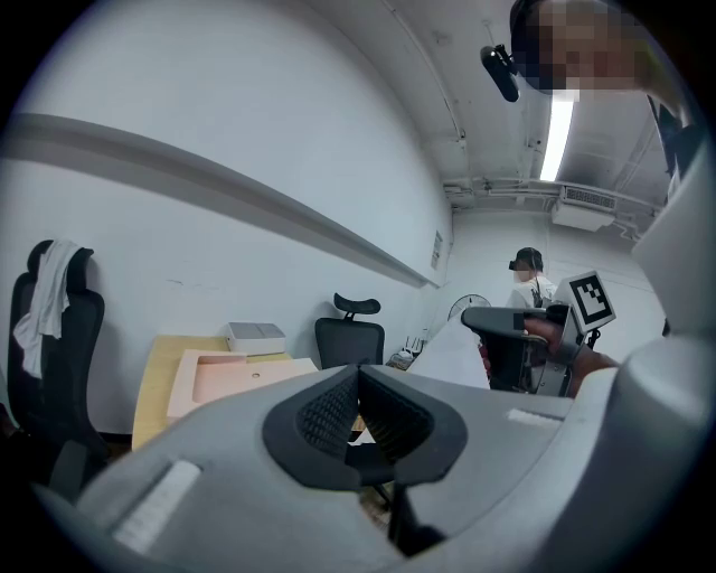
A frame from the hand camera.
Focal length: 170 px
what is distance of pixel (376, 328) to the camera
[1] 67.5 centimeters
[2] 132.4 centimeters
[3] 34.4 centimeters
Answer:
2
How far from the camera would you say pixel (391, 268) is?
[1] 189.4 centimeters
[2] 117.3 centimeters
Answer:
1
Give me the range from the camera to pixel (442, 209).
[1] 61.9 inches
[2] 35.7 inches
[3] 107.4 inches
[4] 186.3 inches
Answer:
3
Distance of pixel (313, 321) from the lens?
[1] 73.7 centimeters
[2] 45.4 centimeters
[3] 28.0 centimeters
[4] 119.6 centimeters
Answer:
4
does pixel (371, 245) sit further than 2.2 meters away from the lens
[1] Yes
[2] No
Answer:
2
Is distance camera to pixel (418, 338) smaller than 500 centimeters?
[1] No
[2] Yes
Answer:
2
